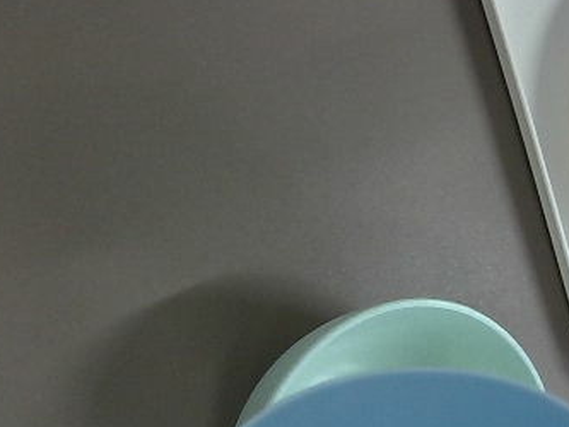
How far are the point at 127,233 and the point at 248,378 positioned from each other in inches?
2.80

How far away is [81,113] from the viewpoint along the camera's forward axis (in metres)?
0.280

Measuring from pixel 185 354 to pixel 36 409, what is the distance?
52 mm

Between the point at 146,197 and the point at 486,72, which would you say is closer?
the point at 146,197

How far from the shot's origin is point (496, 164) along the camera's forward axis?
1.177ft

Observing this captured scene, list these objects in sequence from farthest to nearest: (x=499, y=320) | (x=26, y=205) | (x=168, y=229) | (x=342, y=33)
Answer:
(x=499, y=320) → (x=342, y=33) → (x=168, y=229) → (x=26, y=205)

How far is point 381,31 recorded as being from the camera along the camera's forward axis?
1.097 feet

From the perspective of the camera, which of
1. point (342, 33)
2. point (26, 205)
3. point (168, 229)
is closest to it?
point (26, 205)

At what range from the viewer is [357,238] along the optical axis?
32.5 centimetres

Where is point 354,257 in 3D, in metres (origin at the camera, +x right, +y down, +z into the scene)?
(0.029, 0.018, 0.324)

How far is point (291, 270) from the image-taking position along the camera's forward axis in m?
0.311

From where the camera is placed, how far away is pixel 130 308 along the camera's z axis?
284 mm

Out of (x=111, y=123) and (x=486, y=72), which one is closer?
(x=111, y=123)

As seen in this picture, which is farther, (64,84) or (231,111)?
(231,111)

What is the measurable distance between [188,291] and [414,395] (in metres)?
0.130

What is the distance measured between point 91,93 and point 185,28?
43mm

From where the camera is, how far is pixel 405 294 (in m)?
0.335

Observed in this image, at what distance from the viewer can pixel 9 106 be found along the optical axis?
0.885 ft

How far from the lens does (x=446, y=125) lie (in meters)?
0.347

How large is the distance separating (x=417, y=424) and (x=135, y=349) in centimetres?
13.2

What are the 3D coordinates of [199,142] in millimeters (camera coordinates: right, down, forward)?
(-31, -26, 297)

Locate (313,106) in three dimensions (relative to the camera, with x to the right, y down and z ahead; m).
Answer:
(0.012, -0.043, 0.319)

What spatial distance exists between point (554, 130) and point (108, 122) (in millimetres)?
210
